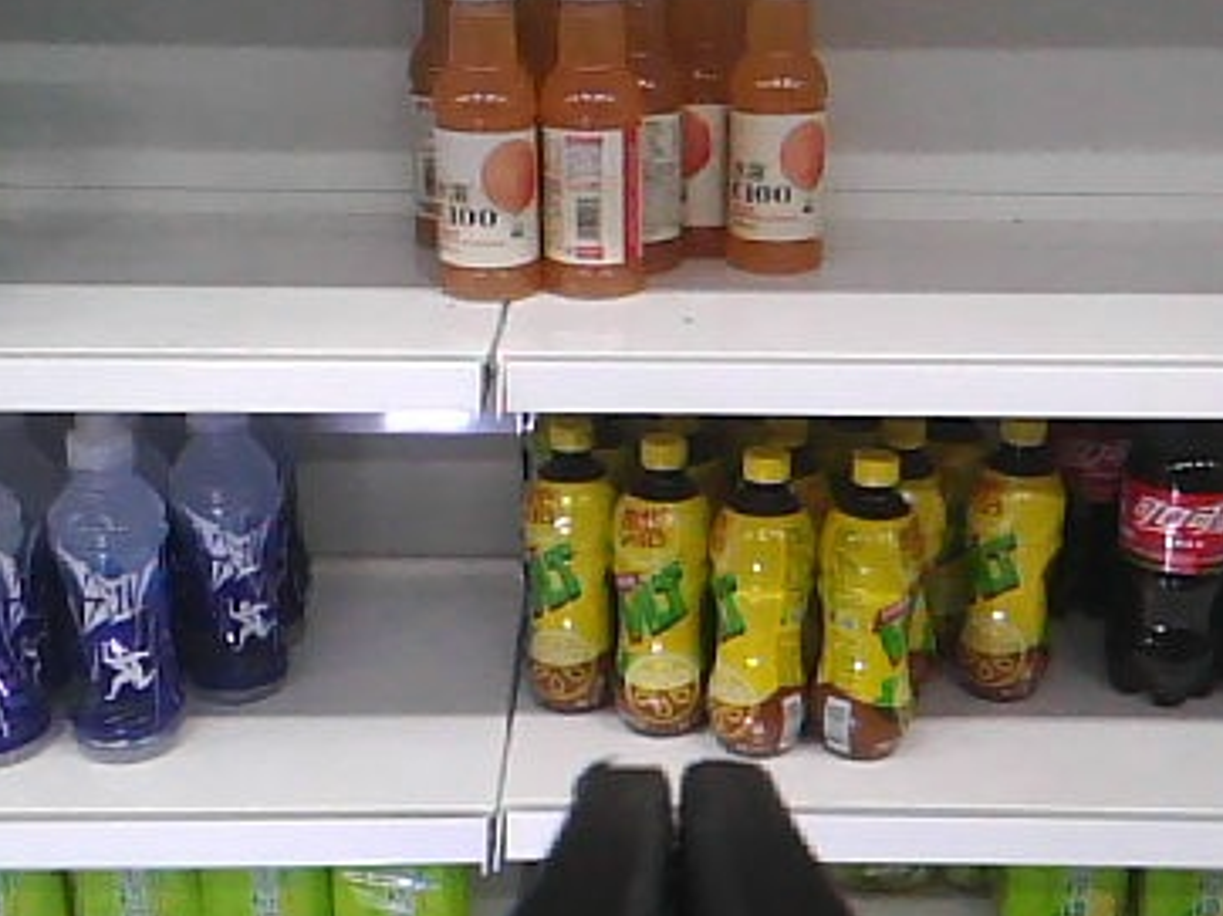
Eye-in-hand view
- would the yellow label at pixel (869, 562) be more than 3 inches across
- Nope
